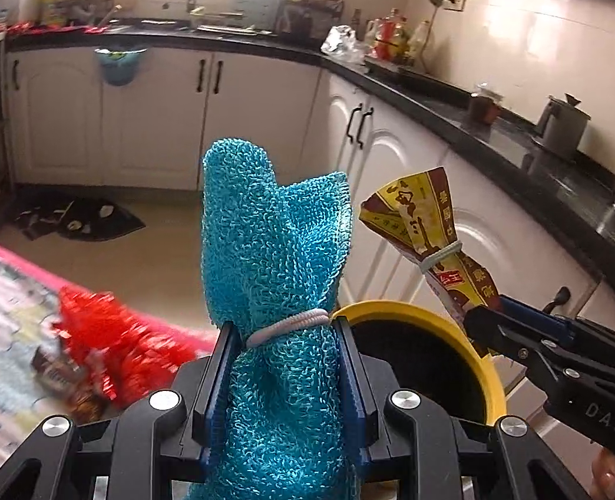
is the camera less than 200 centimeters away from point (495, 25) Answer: yes
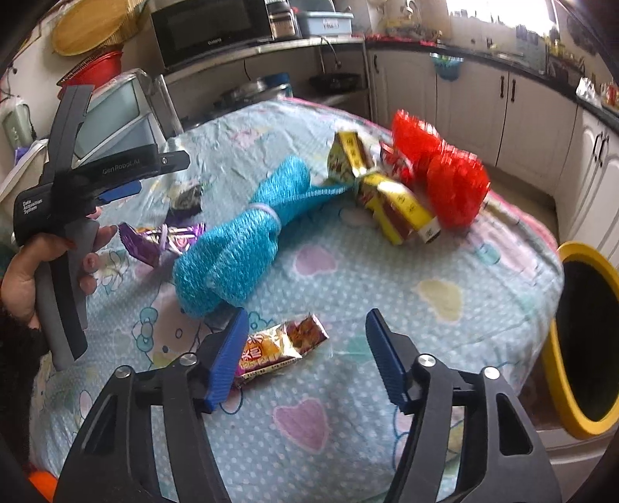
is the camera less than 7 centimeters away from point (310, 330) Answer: no
